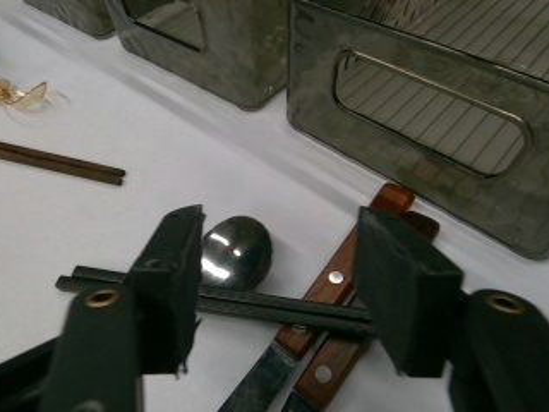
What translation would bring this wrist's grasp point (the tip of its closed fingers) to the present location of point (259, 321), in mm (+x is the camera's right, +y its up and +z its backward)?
(-5, -43, -46)

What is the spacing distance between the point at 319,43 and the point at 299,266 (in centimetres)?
10.4

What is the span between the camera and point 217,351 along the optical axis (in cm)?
15.1

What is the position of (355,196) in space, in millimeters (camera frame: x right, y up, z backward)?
(42, 5, -198)

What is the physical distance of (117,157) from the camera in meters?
0.222

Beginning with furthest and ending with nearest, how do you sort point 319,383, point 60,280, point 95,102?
1. point 95,102
2. point 60,280
3. point 319,383

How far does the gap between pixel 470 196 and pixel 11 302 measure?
21.7 cm

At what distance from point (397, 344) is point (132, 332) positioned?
0.173 feet

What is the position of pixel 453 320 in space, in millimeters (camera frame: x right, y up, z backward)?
(33, -21, -73)

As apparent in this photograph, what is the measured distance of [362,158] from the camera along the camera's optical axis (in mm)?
202

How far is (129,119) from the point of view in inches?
9.55

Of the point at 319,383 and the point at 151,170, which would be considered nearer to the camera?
the point at 319,383

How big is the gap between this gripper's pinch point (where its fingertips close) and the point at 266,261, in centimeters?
4.9

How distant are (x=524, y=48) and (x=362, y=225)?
251mm

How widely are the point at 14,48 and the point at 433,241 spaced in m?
0.365

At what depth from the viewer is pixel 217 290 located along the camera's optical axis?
0.155 meters

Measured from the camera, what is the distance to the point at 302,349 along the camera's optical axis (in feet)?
0.476

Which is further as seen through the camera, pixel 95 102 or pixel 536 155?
pixel 95 102

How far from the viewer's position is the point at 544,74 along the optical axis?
0.250m

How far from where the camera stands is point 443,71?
145 mm

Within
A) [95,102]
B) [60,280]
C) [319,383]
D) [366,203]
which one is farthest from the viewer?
[95,102]

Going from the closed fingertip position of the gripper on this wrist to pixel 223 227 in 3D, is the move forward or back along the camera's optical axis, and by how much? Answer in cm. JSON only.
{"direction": "forward", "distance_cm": 5.3}

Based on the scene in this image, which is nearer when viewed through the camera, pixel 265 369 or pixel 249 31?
pixel 265 369

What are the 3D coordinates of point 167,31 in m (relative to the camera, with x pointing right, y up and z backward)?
(-0.076, 0.124, -0.259)

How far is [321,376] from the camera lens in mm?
137

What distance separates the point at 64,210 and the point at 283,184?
12.3cm

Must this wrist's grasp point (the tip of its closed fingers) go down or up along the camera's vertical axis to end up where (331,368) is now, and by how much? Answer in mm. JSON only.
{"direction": "down", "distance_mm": 53}
